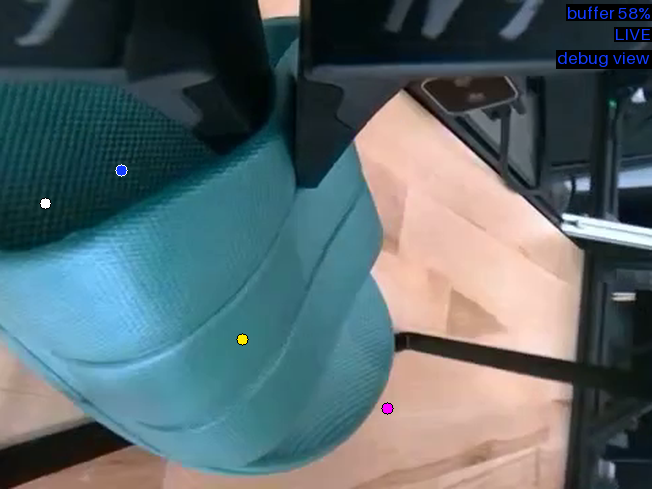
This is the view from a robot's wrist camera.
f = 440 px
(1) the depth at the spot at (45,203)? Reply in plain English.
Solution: The depth of the spot at (45,203) is 9.5 centimetres.
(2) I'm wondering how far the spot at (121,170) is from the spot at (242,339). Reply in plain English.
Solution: Measured in 3D, the distance from the spot at (242,339) to the spot at (121,170) is 4.8 centimetres.
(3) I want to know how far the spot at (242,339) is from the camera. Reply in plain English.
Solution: By my estimate, the spot at (242,339) is 9.8 centimetres from the camera.
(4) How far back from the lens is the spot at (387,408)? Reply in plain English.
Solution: The spot at (387,408) has a depth from the camera of 25.3 centimetres.
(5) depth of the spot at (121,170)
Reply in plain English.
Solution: Along the camera's viewing axis, the spot at (121,170) is 10.2 centimetres out.
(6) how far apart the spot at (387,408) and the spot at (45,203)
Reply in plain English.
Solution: In the real scene, the spot at (387,408) and the spot at (45,203) are separated by 21.2 centimetres, point to point.
